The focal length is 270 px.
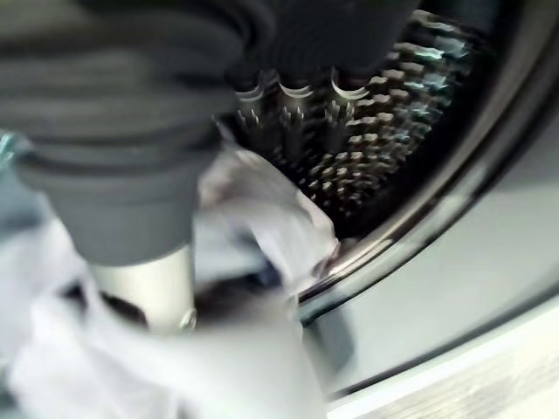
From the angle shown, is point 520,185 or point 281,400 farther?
point 520,185

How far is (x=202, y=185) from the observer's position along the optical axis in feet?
0.33

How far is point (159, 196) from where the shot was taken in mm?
54

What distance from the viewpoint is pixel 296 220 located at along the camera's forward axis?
0.11 meters

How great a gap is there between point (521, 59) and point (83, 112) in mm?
155

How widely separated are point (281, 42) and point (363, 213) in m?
0.09

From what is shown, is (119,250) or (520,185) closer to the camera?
(119,250)

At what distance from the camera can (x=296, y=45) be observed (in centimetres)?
6.7

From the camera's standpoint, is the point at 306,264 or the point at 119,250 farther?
the point at 306,264

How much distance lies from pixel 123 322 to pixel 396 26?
0.332 ft

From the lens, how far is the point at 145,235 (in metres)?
0.06

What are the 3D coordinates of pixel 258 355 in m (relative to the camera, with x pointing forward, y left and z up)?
(0.089, 0.002, -0.043)

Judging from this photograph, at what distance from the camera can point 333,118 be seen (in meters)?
0.12

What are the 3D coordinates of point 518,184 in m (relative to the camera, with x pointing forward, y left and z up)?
(0.127, -0.117, 0.017)

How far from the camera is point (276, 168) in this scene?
12.7 centimetres

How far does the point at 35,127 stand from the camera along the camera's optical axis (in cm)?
4.2

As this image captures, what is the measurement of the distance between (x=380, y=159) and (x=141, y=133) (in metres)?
0.11
